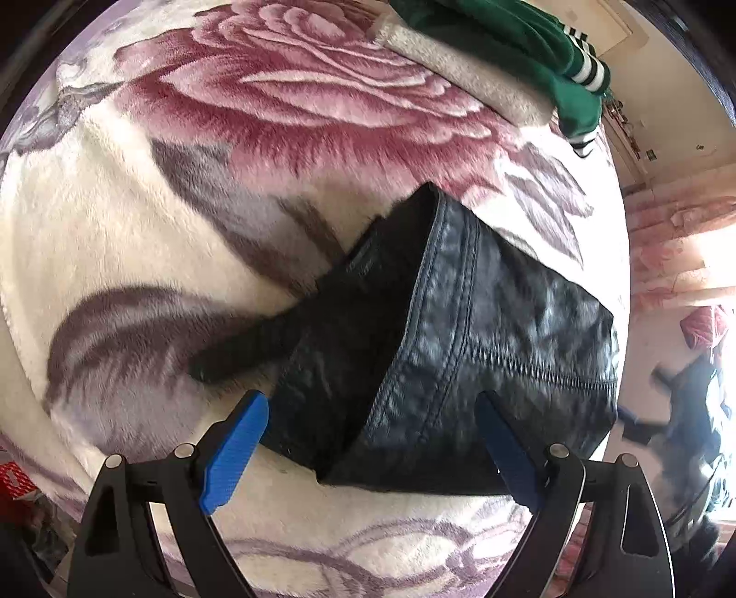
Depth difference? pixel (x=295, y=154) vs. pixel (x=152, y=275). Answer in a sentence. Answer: That's about 1.8 inches.
